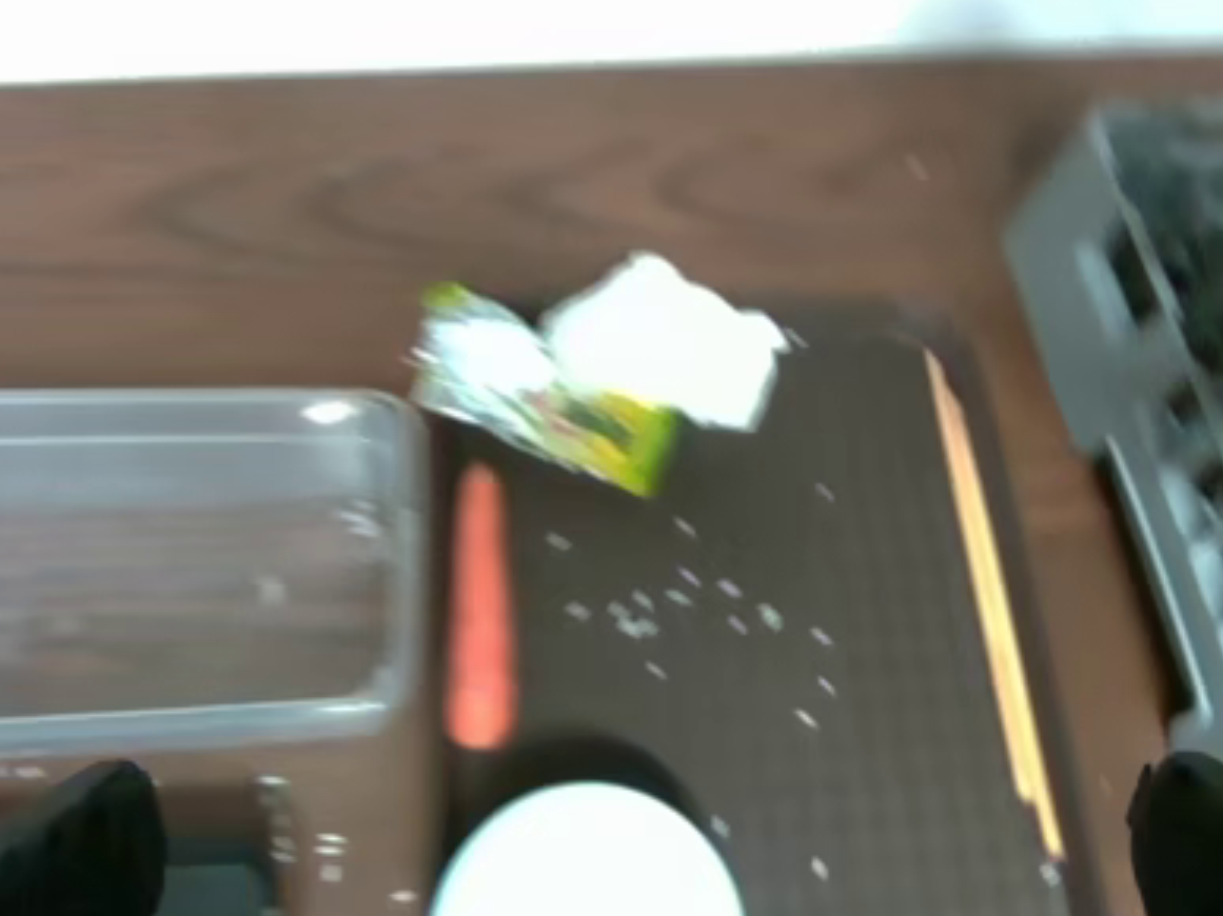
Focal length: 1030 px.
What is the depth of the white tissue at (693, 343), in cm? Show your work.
Physical size ≈ 11.6 cm
Edges: (559, 304), (772, 367)
Size in pixels = √((772 - 559)² + (367 - 304)²) = 222 px
Depth = focal length · physical size / size in pixels = 1030 · 11.6 / 222 = 53.8 cm
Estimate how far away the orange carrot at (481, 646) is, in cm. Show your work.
Physical size ≈ 13.5 cm
Edges: (481, 465), (481, 747)
Size in pixels = 747 - 465 = 282 px
Depth = focal length · physical size / size in pixels = 1030 · 13.5 / 282 = 49.3 cm
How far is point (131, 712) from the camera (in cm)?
44.3
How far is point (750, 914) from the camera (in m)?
0.445
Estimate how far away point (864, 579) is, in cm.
51.9
